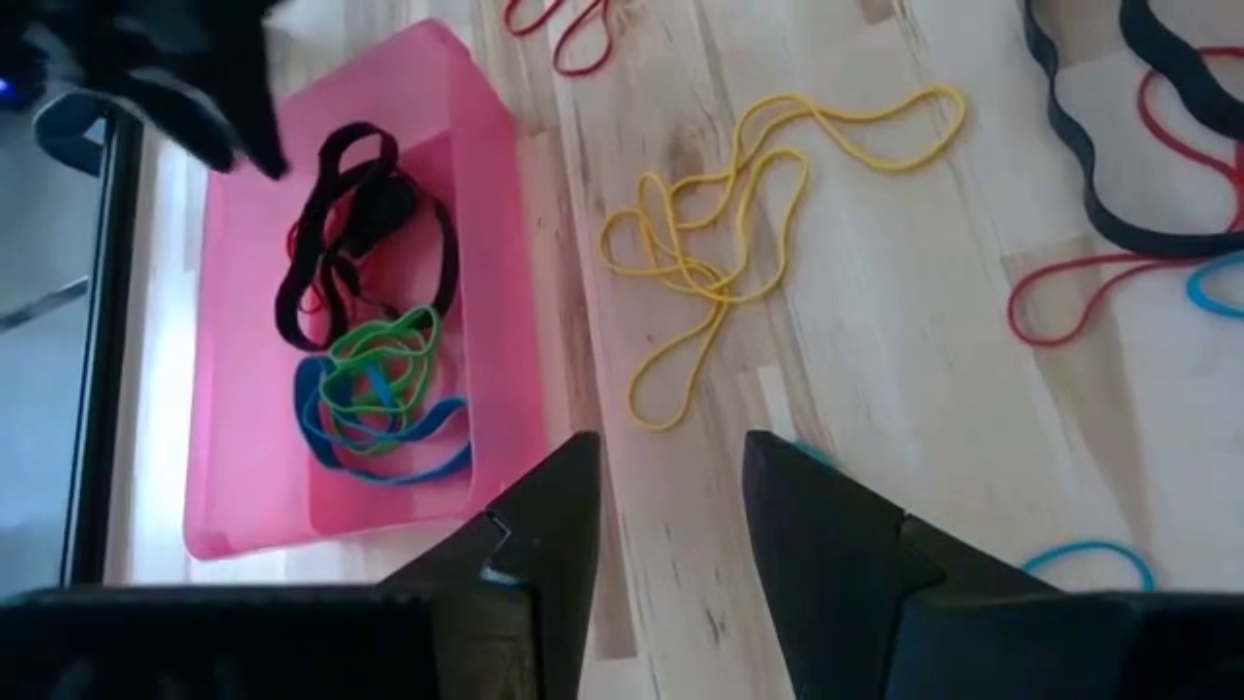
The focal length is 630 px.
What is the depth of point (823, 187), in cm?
28.8
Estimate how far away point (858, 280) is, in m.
0.272
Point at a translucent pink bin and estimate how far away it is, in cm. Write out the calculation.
Pixel: (265, 498)
Edge pixels: (324, 79), (370, 530)
Size in the image = √((370 - 324)² + (530 - 79)²) = 453 px
Actual size ≈ 25.8 cm
Depth = focal length · actual size / size in the image = 630 · 25.8 / 453 = 35.9 cm
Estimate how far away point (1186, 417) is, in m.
0.215
